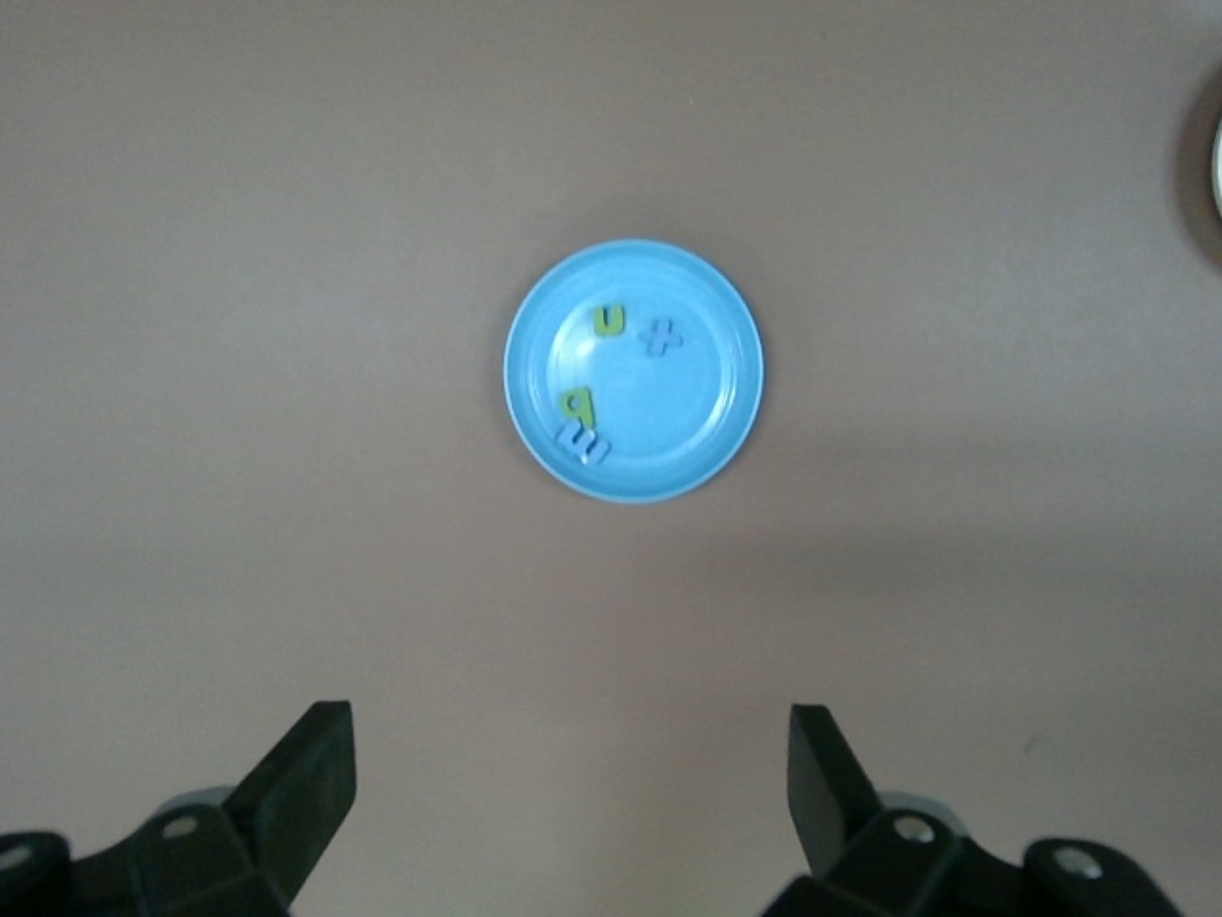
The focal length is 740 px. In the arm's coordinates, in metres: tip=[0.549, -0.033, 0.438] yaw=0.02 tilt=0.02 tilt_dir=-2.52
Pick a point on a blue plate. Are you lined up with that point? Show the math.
Blue plate: at (634, 354)
Where the gripper would land: (614, 491)
Offset right in the image ~ 0.017 m
Offset up in the image ~ 0.107 m
Image right, in the arm's axes = (cos(yaw), sin(yaw)) = (cos(0.02), sin(0.02)) = (1.000, 0.020)
Image up, in the arm's axes = (-sin(yaw), cos(yaw)) = (-0.020, 1.000)
Move = offset right * image right + offset up * image up = 0.017 * (1.000, 0.020) + 0.107 * (-0.020, 1.000) = (0.015, 0.107) m
Goal = tip + move = (0.549, -0.033) + (0.015, 0.107) = (0.564, 0.074) m
Distance to move = sqrt(0.015**2 + 0.107**2) = 0.108 m
Lined up (within 0.02 m)? 0.108 >= 0.02, so no
